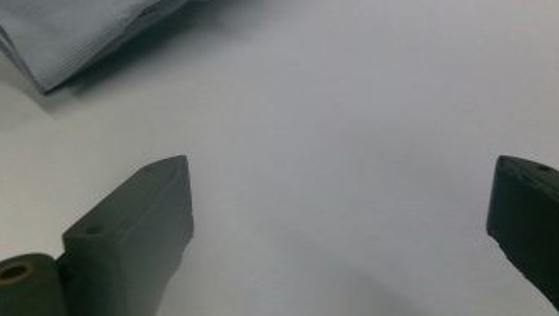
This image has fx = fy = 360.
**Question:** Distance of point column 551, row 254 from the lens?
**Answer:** About 0.071 meters.

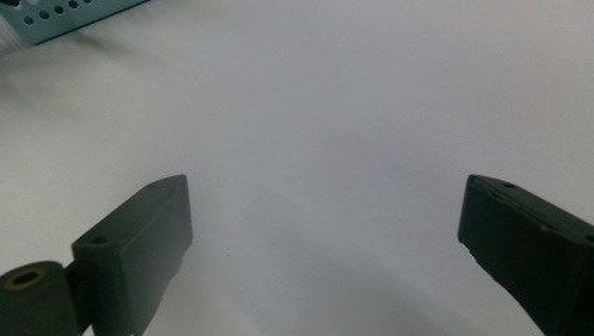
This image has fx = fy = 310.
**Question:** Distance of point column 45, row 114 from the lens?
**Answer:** About 0.241 meters.

